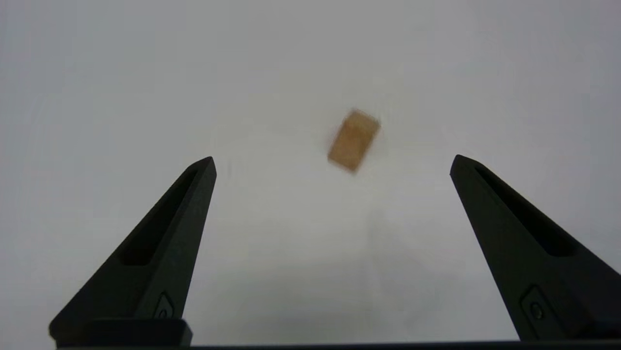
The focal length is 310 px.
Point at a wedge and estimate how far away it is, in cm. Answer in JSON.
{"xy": [353, 140], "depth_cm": 22.9}
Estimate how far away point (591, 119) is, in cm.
25.4
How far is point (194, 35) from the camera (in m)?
0.263
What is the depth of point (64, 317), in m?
0.061
